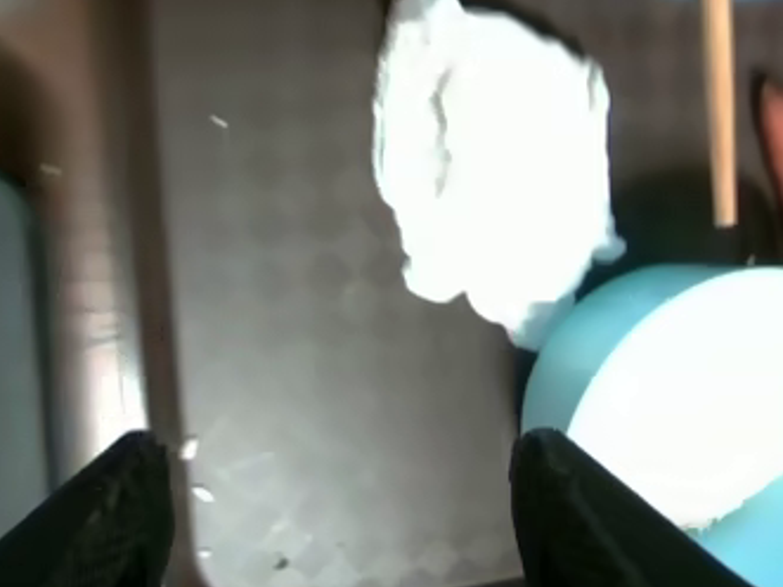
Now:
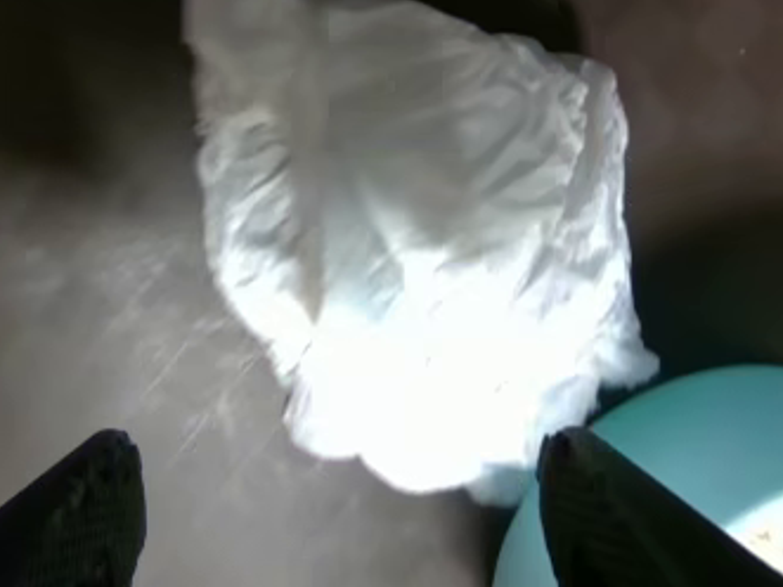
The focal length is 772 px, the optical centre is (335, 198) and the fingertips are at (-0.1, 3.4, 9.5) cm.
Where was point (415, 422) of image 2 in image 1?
[496, 266]
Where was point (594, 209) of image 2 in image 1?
[593, 138]
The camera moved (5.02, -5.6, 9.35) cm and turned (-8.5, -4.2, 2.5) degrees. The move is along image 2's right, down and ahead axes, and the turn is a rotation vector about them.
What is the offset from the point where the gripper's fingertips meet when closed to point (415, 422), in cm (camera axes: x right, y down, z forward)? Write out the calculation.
Same point in image 1: (496, 266)
Lens distortion: small
With the camera's turn undone = (496, 266) rotated by (8.5, 4.2, -2.5) degrees = (556, 143)
Shift in y = 143 - 422 = -279 px
Pixels from centre = 143 - 198 = -55 px
Depth = (focal length * move down - pixels from centre * move ahead) / shift = (772 * (-5.6) - (-55) * 9.35) / (-279) = (-4323.2 - (-514.25)) / (-279) = -3808.95 / (-279) = 13.7 cm
Right of the camera = (x - centre x) * depth / focal length = (415 - 335) * 13.7 / 772 = 1.4 cm
Down from the camera = (y - centre y) * depth / focal length = (422 - 198) * 13.7 / 772 = 4.0 cm
Offset = (right, down, depth) - fingertips = (1.4, 4.0, 13.7) - (-0.1, 3.4, 9.5) = (1.5, 0.6, 4.2) cm
Would the fingertips close on that exact spot? no
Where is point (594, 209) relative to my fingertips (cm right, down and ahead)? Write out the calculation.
Same point in image 1: (593, 138)
Lens distortion: small
With the camera's turn undone = (593, 138) rotated by (8.5, 4.2, -2.5) degrees = (659, 4)
Shift in y = 4 - 209 = -205 px
Pixels from centre = 4 - 198 = -194 px
Depth = (focal length * move down - pixels from centre * move ahead) / shift = (772 * (-5.6) - (-194) * 9.35) / (-205) = (-4323.2 - (-1813.9)) / (-205) = -2509.3 / (-205) = 12.2 cm
Right of the camera = (x - centre x) * depth / focal length = (594 - 335) * 12.2 / 772 = 4.1 cm
Down from the camera = (y - centre y) * depth / focal length = (209 - 198) * 12.2 / 772 = 0.2 cm
Offset = (right, down, depth) - fingertips = (4.1, 0.2, 12.2) - (-0.1, 3.4, 9.5) = (4.2, -3.2, 2.7) cm
Would the fingertips close on that exact spot? no
